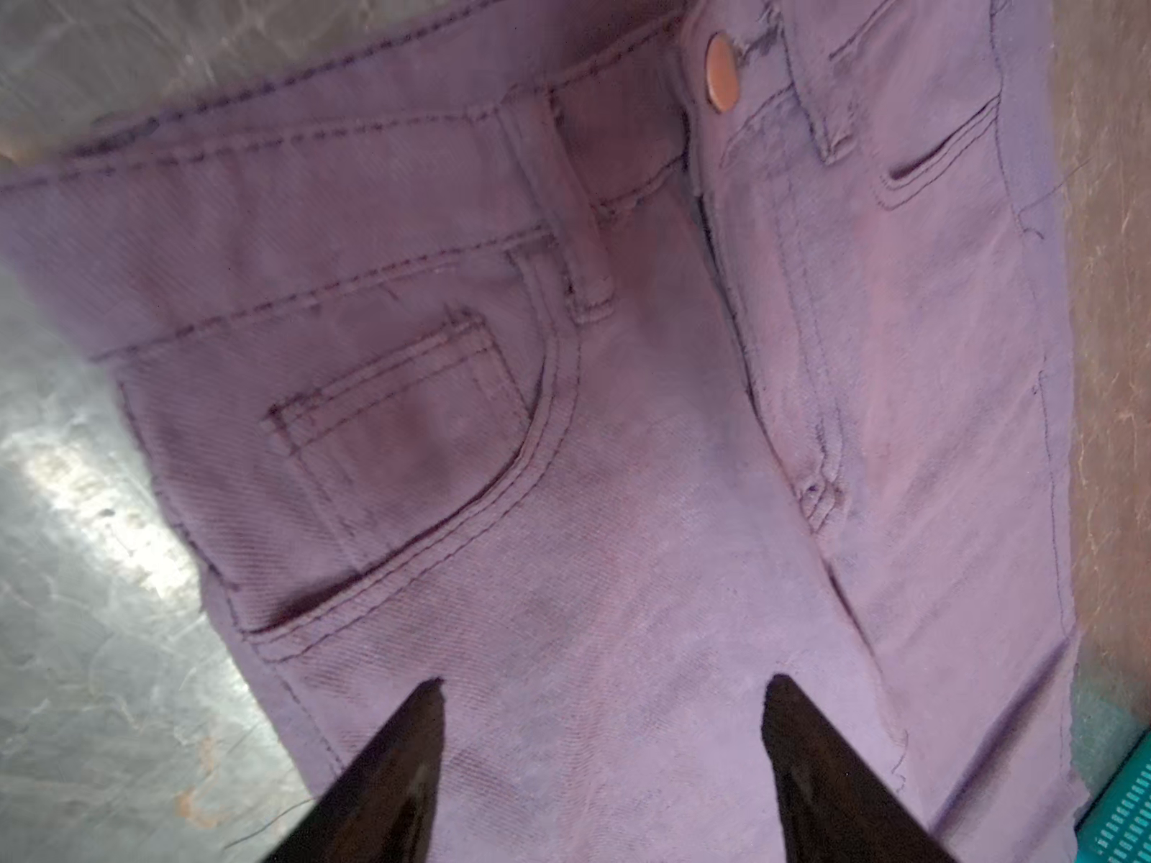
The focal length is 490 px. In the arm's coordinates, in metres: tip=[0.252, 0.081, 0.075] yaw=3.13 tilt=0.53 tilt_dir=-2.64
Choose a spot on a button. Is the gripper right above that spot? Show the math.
Button: at (721, 70)
Spot straight below the gripper: (502, 558)
Offset right in the picture ≈ 0.070 m
Offset up in the picture ≈ 0.137 m
Picture right, in the arm's axes = (cos(yaw), sin(yaw)) = (cos(3.13), sin(3.13)) = (-1.000, 0.012)
Picture up, in the arm's axes = (-sin(yaw), cos(yaw)) = (-0.012, -1.000)
Move = offset right × picture right + offset up × picture up = 0.070 × (-1.000, 0.012) + 0.137 × (-0.012, -1.000) = (-0.072, -0.136) m
New position = tip + move = (0.252, 0.081) + (-0.072, -0.136) = (0.180, -0.055) m
Distance to move = √((-0.072)² + (-0.136)²) = 0.154 m
Lined up (within 0.02 m)? 0.154 ≥ 0.02, so no
